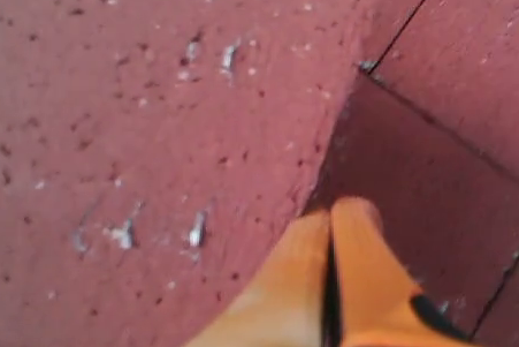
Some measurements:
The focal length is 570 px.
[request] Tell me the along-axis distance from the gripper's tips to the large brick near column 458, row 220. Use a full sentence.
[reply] For the fingertips to be even with the large brick near column 458, row 220, the arm must advance 12.7 centimetres.
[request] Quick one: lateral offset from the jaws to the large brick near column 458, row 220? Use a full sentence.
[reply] Lining my fingers up with the large brick near column 458, row 220 takes a sideways move of 5.9 centimetres to the right.
